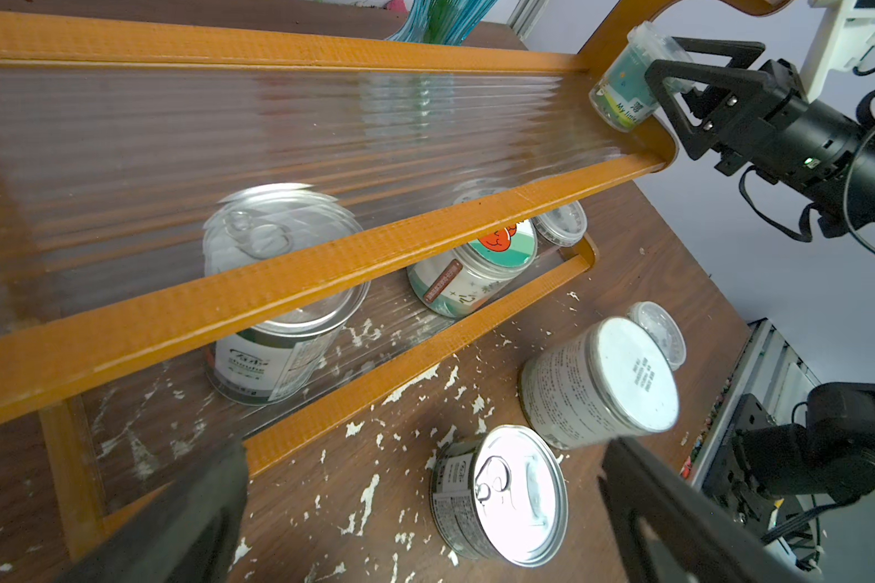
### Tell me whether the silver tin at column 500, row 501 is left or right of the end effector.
Right

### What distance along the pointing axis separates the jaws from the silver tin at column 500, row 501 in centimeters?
8.0 cm

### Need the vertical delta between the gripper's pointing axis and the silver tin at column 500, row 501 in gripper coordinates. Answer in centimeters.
Down by 15.3 cm

